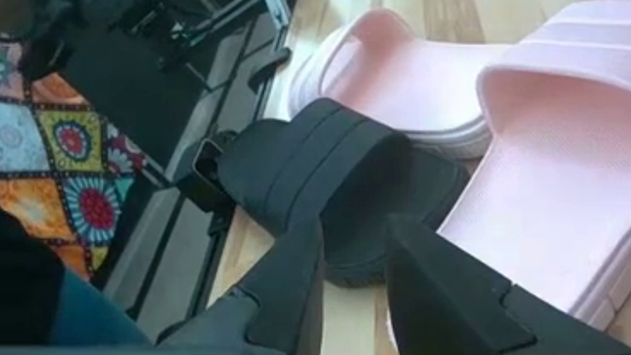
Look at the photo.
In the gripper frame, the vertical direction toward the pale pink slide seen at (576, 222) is down.
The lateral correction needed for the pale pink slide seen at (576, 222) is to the right.
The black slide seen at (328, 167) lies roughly 8 in from the fingertips.
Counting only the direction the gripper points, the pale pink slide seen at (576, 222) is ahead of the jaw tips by 4 in.
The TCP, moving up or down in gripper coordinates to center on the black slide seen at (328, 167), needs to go 3 in down.
